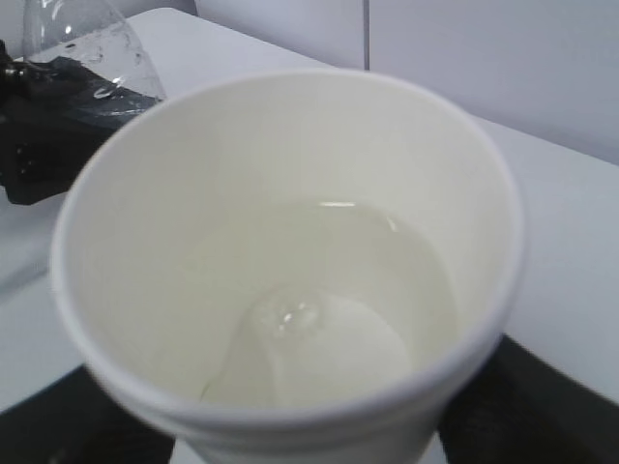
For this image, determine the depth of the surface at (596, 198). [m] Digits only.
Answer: 0.289
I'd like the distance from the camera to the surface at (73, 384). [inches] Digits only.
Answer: 3.0
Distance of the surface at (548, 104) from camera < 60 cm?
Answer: Yes.
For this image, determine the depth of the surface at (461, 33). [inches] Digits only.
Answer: 14.3
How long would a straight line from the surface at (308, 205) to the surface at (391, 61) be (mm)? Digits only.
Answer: 336
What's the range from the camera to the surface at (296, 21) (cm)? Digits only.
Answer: 50.6
